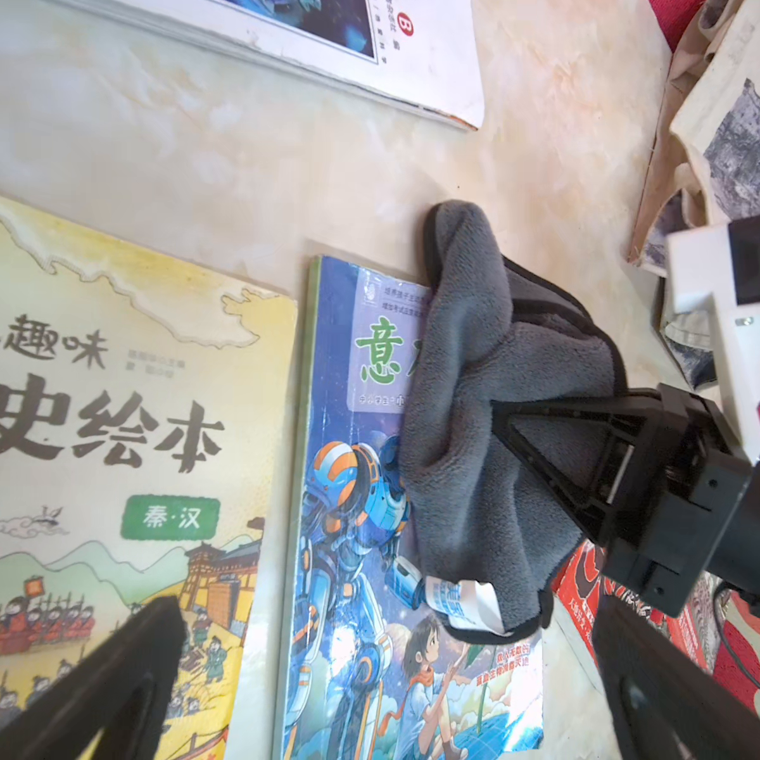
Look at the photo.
Q: The gripper should back off from the book near (38, 381); which way should it move sideways?
A: right
Q: gripper too close to the grey cloth near (511, 341). which way should it move sideways, left or right?
A: left
Q: In the picture, would the book near (38, 381) be moved right or left to get to the cover near (392, 51)?
A: right
Q: depth check: moving the book near (38, 381) to the cover near (392, 51), does it go closer to the camera or farther from it?
A: farther
